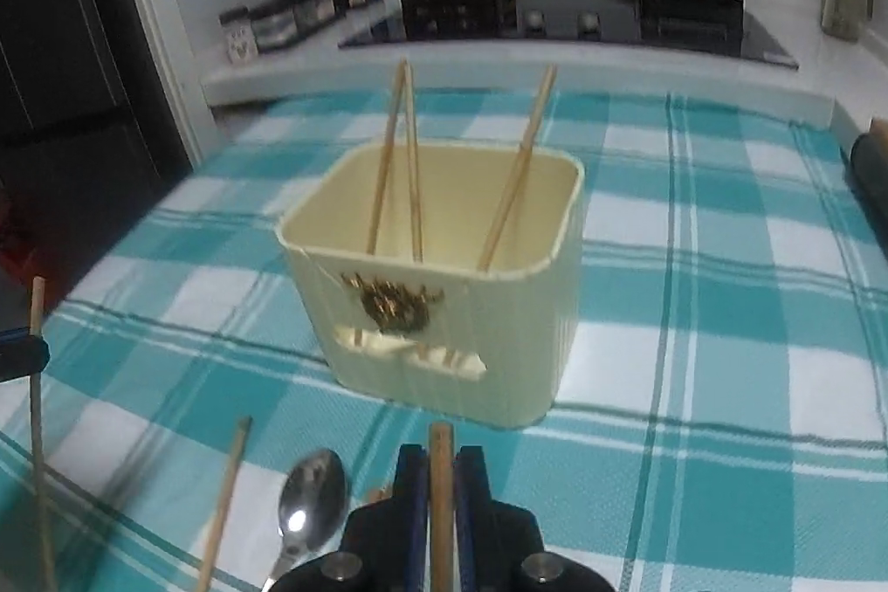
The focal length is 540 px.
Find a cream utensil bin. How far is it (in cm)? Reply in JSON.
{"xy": [453, 338], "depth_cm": 28.2}
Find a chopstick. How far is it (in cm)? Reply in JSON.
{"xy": [244, 424], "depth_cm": 35.1}
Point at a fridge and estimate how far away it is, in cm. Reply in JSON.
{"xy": [60, 117], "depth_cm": 94.2}
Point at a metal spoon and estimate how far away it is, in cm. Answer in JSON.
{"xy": [313, 507], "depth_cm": 28.2}
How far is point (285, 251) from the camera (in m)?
0.288
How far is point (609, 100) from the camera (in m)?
0.646
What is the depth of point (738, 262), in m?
0.402
